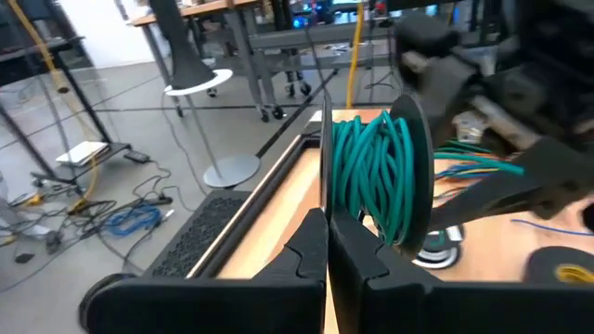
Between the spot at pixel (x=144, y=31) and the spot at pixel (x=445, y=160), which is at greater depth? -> The spot at pixel (x=144, y=31), by depth.
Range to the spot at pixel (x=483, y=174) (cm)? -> I'd say 43.8 centimeters.
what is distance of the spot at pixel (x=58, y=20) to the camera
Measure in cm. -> It's about 196.8 centimeters away.
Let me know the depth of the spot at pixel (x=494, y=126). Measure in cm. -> The camera is 18.2 centimeters from the spot at pixel (x=494, y=126).
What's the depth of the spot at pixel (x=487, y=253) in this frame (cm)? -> Around 33.9 centimeters.
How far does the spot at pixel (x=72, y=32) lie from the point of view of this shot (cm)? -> 205.7 centimeters.
